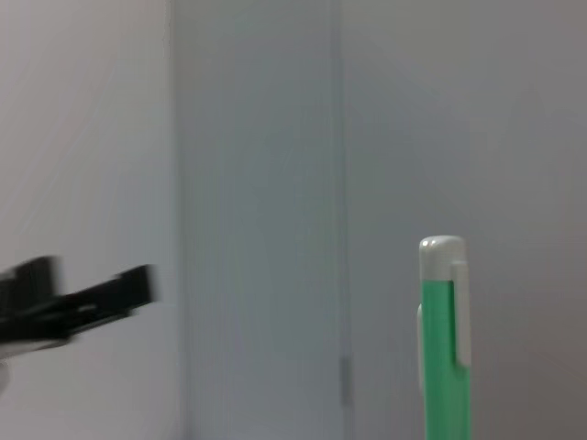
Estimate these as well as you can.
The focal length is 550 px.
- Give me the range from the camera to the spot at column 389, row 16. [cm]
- Approximately 45.8 centimeters.
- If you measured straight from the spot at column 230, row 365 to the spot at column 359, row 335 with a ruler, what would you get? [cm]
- roughly 26.3 centimeters
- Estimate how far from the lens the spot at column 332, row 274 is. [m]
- Depth: 0.527 meters.
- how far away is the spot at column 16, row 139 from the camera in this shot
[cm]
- It's about 71.4 centimeters away.
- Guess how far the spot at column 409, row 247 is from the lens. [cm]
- Roughly 44.5 centimeters.
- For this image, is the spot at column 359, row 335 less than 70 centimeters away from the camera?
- Yep.
